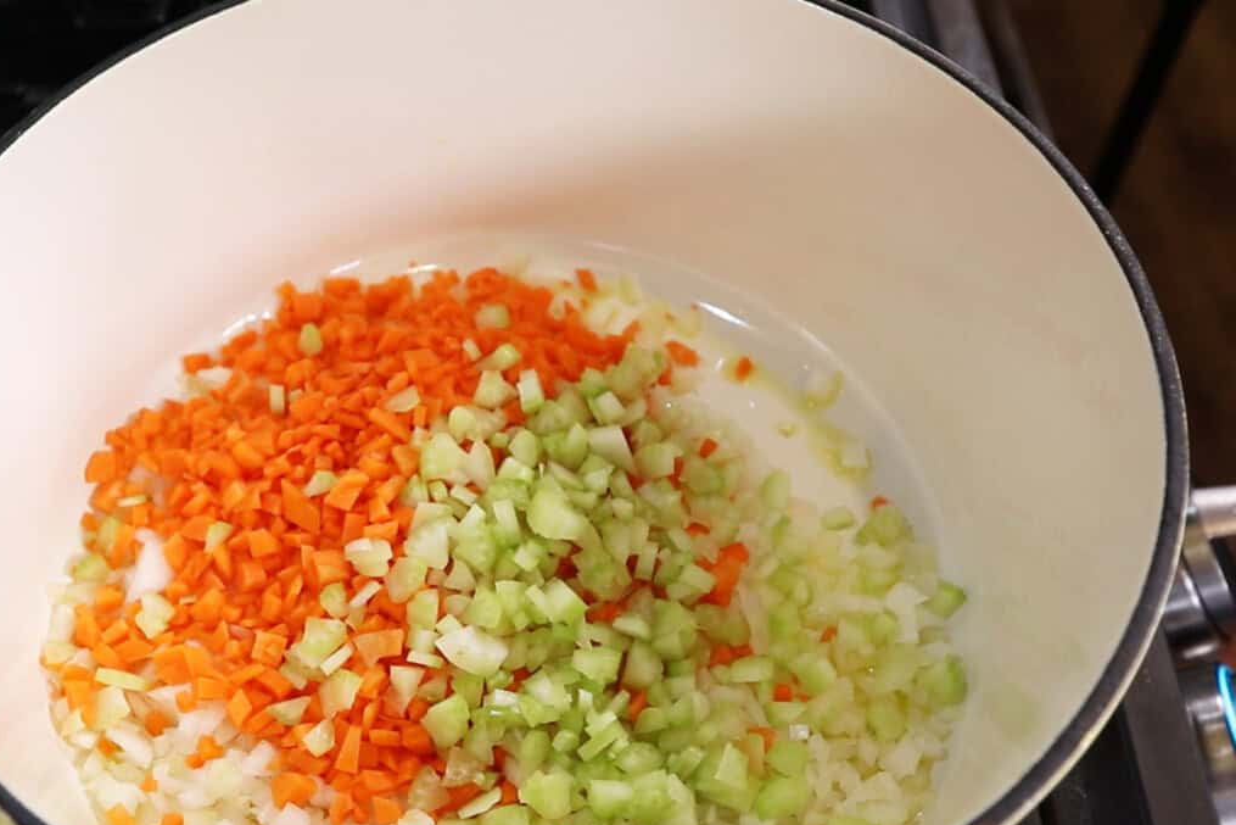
- distance camera to the chopped vegetable pile: 41 cm.
